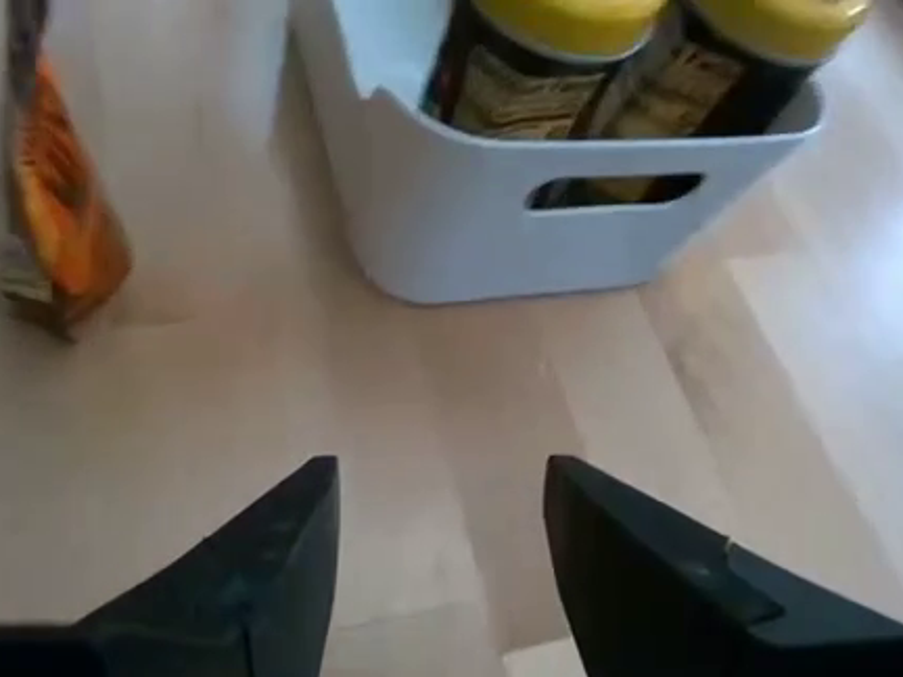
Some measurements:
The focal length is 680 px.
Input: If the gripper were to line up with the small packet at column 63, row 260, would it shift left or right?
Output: left
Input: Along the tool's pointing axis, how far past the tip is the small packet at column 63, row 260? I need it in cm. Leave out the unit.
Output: 8.1
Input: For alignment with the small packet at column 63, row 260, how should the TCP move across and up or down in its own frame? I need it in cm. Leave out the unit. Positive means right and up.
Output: [-9.6, 2.2]
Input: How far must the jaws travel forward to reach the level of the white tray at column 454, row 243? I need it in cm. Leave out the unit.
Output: 10.6
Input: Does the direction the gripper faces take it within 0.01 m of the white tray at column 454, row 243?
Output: No
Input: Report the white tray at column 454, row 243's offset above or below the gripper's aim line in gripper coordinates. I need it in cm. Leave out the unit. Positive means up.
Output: 2.2
